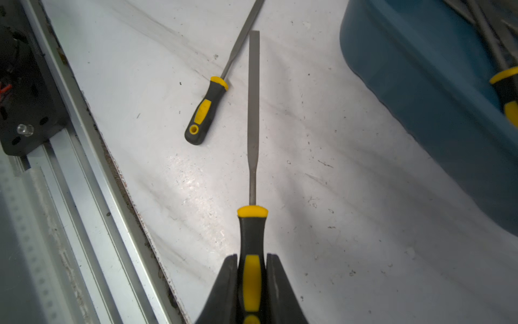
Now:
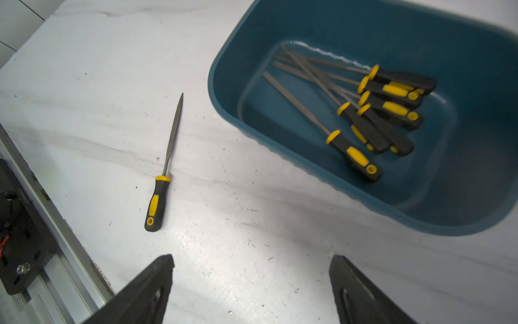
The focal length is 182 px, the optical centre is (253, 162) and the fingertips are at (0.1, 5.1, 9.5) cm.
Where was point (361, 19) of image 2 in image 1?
out of view
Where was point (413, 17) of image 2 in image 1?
out of view
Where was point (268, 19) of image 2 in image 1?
out of view
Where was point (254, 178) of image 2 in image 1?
[339, 126]
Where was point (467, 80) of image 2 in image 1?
out of view
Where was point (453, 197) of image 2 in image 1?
out of view
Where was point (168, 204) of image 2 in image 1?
[217, 119]
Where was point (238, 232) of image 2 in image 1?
[298, 183]
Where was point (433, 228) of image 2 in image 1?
out of view
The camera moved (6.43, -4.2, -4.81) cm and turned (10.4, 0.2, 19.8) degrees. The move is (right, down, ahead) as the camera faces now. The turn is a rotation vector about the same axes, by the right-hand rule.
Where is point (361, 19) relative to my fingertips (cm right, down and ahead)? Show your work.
Same point in image 1: out of view, so can't triangulate
Depth by eye ≈ 18.8 cm
Right of the camera ≈ 11.2 cm
Down from the camera ≈ -13.8 cm
Offset = (right, down, depth) − fingertips = (11.2, -13.8, 18.8) − (0.1, 5.1, 9.5) = (11.1, -18.9, 9.3) cm
Between the fingers? no
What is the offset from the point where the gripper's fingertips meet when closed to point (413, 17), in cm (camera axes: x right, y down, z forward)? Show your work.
Same point in image 1: out of view, so can't triangulate
Depth by eye ≈ 16.9 cm
Right of the camera ≈ 14.9 cm
Down from the camera ≈ -12.6 cm
Offset = (right, down, depth) − fingertips = (14.9, -12.6, 16.9) − (0.1, 5.1, 9.5) = (14.8, -17.7, 7.4) cm
Between the fingers? no
